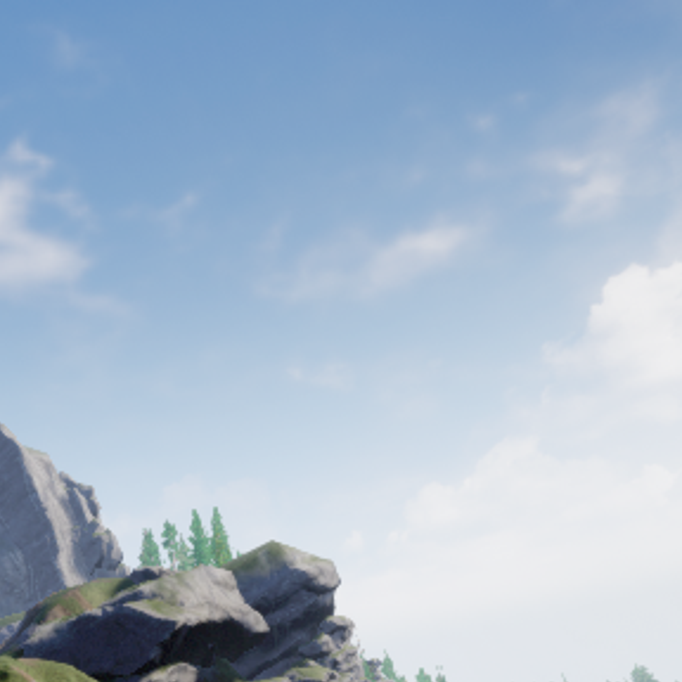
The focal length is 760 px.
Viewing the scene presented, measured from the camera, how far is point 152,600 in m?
77.0

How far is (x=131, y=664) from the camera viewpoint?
226 feet

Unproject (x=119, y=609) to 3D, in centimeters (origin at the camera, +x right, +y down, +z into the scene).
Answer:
(-2247, 2609, 7232)

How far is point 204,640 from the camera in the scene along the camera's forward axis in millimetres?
79540

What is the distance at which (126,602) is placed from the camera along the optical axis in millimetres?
77742

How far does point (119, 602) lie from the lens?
7786 centimetres

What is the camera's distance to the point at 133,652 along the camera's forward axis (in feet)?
229

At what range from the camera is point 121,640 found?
232 ft

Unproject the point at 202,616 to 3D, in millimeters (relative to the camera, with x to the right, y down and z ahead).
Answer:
(-15126, 27876, 76887)

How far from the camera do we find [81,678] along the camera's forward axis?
63.2m

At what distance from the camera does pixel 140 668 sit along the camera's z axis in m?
69.0
